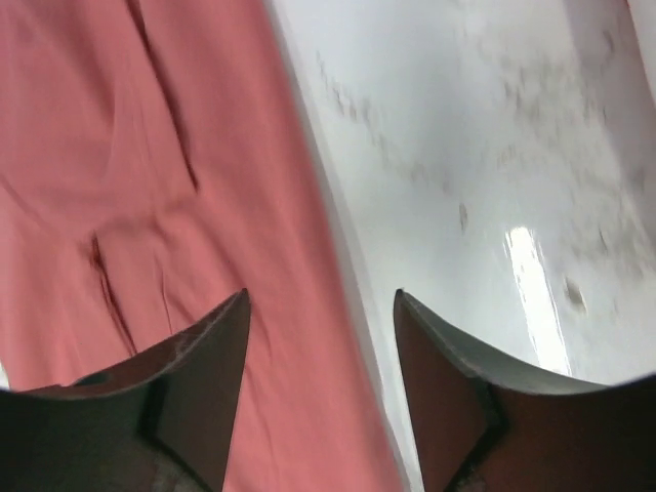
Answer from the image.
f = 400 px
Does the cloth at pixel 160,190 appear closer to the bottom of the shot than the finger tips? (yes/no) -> No
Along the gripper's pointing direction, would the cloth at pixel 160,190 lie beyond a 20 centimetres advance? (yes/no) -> no
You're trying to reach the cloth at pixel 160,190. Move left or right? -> Left!
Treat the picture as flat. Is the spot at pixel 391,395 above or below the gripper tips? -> Below
